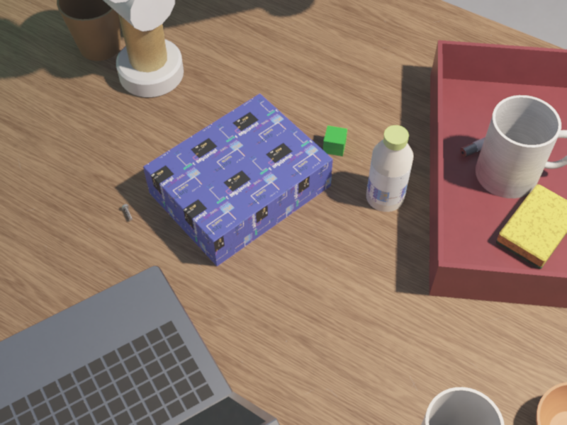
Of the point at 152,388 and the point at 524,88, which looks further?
the point at 524,88

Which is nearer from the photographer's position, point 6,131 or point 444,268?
point 444,268

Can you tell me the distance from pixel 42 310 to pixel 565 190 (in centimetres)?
71.4

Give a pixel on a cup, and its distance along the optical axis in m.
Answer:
(92, 32), 1.185 m

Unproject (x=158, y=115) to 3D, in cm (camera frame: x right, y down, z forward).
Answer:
(-18.5, -14.4, 118.7)

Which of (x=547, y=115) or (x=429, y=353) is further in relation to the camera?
(x=547, y=115)

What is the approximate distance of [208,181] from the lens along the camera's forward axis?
1.043 meters

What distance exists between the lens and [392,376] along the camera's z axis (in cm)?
96.0

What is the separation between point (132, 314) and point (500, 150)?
1.674 feet

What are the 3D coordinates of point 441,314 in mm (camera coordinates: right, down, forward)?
(197, 127, 1006)

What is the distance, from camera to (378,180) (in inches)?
41.04

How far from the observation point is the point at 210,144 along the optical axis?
1.076m

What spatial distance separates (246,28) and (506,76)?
16.23 inches

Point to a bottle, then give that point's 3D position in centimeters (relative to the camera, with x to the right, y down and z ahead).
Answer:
(390, 170), at (13.5, -5.3, 101.4)

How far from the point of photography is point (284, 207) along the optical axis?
3.482ft

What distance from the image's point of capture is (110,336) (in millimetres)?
976

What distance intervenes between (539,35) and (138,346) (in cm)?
196.1

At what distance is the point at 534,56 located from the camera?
3.824 feet

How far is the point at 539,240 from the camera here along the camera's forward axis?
40.66 inches
